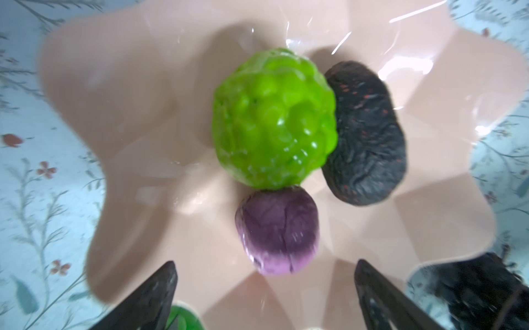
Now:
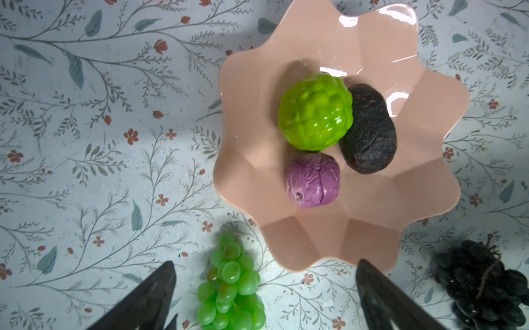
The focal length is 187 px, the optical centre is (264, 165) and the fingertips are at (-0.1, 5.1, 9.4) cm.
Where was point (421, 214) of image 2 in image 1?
[436, 255]
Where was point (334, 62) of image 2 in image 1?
[310, 23]
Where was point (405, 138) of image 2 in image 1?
[415, 142]
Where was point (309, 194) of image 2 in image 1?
[271, 265]
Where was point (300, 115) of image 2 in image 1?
[238, 145]
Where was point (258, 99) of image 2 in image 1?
[174, 99]
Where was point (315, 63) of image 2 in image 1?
[271, 29]
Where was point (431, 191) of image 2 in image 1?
[451, 222]
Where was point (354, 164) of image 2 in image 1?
[341, 196]
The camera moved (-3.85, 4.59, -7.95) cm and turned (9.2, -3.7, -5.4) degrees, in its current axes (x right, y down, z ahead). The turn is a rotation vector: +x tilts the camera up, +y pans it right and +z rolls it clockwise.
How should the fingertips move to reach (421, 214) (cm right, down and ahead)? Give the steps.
Match in image 1: (436, 255)
Lens distortion: small
Without the rotation = (436, 255) rotated by (-9.2, 3.7, 5.4) degrees = (469, 324)
Shift in y = 324 - 214 = 110 px
Pixels from centre = 324 - 165 = 159 px
Depth = (focal length * move down - pixels from centre * move ahead) / shift = (187 * 4.59 - 159 * (-7.95)) / 110 = (858.33 - (-1264.05)) / 110 = 2122.38 / 110 = 19.3 cm
Right of the camera ~ 16.3 cm
Down from the camera ~ 4.8 cm
Offset = (right, down, depth) - fingertips = (16.3, 4.8, 19.3) - (-0.1, 5.1, 9.4) = (16.4, -0.3, 9.9) cm
Between the fingers? no
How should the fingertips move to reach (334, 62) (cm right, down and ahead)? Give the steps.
Match in image 1: (310, 23)
Lens distortion: small, but non-square pixels can throw off triangulation
Depth by eye ~ 20.9 cm
Right of the camera ~ 7.9 cm
Down from the camera ~ -10.9 cm
Offset = (right, down, depth) - fingertips = (7.9, -10.9, 20.9) - (-0.1, 5.1, 9.4) = (8.0, -16.0, 11.5) cm
Between the fingers? no
